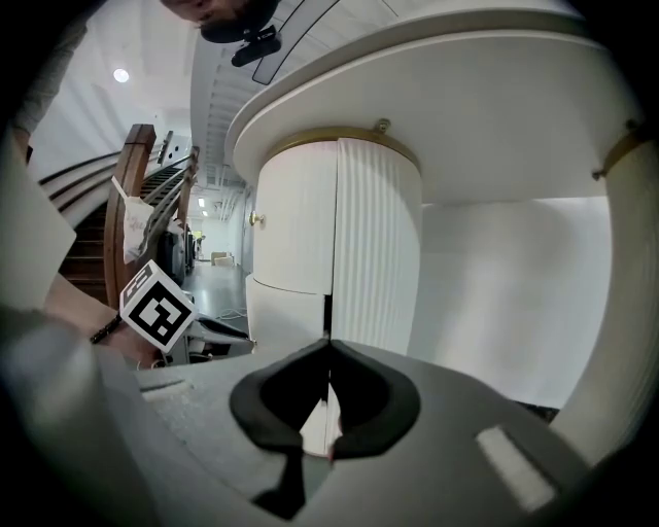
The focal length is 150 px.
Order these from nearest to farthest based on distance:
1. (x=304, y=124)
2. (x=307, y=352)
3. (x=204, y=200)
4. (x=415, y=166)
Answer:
(x=307, y=352)
(x=304, y=124)
(x=415, y=166)
(x=204, y=200)

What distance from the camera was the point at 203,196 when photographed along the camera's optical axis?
375.3 centimetres

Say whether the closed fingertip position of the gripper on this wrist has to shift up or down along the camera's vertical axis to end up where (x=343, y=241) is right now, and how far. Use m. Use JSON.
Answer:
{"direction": "up", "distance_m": 0.084}

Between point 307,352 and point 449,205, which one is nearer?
point 307,352

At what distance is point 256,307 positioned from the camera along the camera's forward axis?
0.256 m

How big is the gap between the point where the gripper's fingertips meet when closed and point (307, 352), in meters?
0.021

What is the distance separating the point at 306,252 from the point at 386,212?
0.130m

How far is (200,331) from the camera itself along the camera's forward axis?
0.173 m

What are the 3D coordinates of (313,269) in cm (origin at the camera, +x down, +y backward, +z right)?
(0.6, -21.5, -2.3)

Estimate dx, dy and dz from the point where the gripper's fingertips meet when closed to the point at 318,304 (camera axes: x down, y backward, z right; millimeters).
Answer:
(3, -108, -9)

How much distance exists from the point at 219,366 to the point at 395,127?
12.69 inches

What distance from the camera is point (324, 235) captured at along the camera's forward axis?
8.20 inches

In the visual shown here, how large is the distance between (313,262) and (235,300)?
5.457 feet

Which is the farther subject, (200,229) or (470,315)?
(200,229)

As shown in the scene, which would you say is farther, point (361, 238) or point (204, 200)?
point (204, 200)

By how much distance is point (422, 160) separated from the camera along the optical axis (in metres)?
0.248

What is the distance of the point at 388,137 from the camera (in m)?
0.200

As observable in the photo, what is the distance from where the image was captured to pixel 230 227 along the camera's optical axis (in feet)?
13.870

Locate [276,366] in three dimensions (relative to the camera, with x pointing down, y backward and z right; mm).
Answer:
(52, -69, -27)

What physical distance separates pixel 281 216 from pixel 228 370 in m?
0.210

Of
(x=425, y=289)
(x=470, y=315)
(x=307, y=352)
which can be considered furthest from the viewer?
(x=425, y=289)

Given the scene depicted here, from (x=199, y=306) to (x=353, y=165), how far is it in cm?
171.5

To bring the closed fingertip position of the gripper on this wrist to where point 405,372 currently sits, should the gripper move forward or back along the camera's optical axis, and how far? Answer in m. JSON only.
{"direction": "back", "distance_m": 0.043}

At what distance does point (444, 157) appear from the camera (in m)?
0.224

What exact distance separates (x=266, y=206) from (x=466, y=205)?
23.99 inches

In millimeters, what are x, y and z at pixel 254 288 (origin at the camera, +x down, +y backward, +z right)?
(42, -257, -132)

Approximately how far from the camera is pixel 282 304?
0.230m
